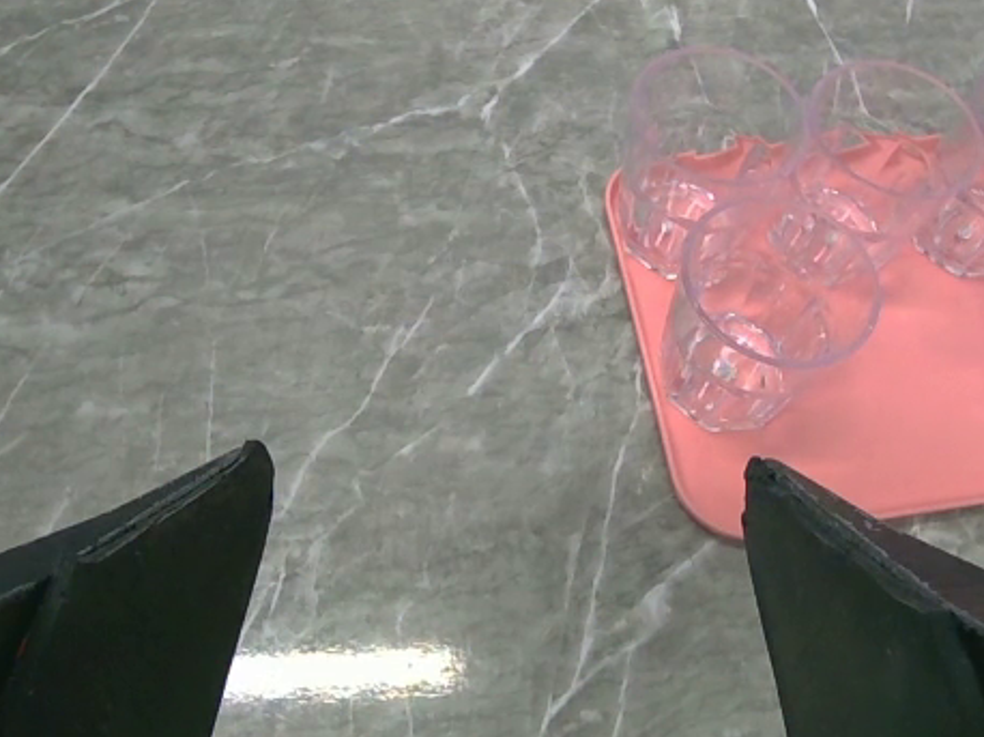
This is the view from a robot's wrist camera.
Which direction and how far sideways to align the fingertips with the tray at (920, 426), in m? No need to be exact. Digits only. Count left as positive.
-0.20
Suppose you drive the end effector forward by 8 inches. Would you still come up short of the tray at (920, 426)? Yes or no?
no
